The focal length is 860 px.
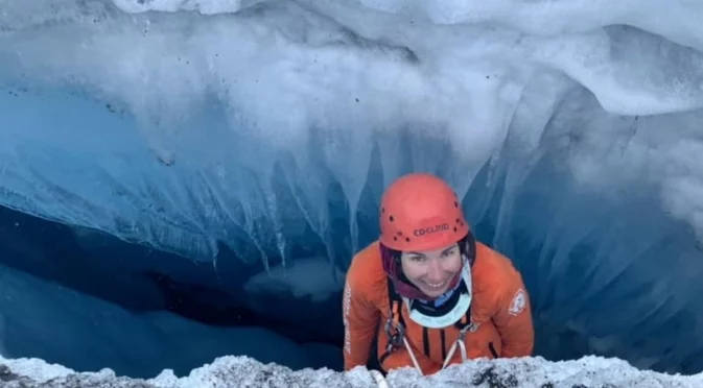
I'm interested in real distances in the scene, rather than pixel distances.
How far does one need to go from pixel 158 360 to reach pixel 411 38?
5.06 feet

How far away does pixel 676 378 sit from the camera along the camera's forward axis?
1.60 meters

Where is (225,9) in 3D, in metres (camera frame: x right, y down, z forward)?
(-0.30, -0.44, 2.05)

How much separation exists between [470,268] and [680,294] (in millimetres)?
854

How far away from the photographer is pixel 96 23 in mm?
2252

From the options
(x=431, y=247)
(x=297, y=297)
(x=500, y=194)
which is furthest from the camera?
(x=297, y=297)

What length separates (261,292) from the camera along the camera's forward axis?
307 cm

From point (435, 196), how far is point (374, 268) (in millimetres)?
325

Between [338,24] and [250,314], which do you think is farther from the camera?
[250,314]

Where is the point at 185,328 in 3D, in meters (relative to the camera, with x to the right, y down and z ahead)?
(-0.61, 0.49, 3.13)

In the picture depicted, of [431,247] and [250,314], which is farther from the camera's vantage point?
[250,314]

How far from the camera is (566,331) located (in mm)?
2998

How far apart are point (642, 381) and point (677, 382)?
0.22ft

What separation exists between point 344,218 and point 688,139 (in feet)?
3.43

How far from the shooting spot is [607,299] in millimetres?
2846

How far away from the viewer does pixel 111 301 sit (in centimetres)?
306

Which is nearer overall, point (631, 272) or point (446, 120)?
point (446, 120)

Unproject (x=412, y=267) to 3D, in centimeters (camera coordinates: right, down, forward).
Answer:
(15, 18, 215)

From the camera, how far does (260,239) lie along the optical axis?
107 inches

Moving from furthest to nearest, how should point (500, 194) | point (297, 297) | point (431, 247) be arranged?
1. point (297, 297)
2. point (500, 194)
3. point (431, 247)

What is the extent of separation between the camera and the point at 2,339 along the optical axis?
2.74 metres

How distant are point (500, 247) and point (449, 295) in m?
0.55

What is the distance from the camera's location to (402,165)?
8.13 ft
